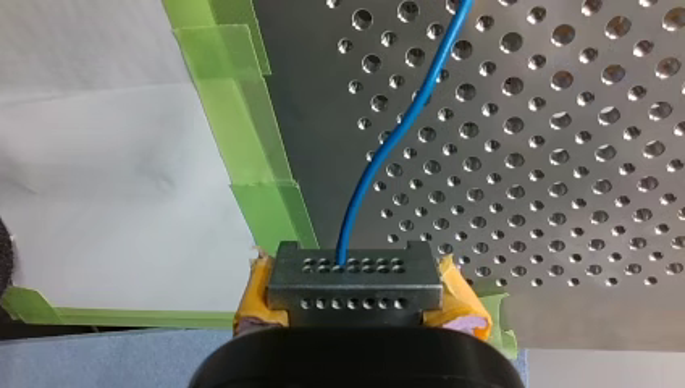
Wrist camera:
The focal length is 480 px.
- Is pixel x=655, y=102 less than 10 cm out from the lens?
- no
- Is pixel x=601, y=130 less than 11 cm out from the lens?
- no
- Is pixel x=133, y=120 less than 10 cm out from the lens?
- no
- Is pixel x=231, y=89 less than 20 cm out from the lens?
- no
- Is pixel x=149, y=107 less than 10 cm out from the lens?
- no
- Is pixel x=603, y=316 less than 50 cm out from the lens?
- yes
